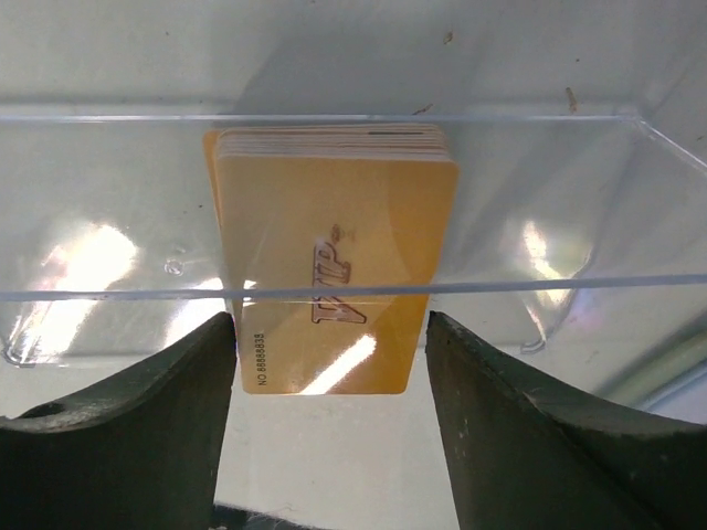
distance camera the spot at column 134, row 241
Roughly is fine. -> About 13 cm.
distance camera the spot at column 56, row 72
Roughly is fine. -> About 10 cm.
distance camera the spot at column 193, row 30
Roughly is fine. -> About 10 cm.
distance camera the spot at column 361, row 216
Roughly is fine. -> About 11 cm.
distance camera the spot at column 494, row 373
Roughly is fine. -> About 10 cm.
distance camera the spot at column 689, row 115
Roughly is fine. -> About 13 cm.
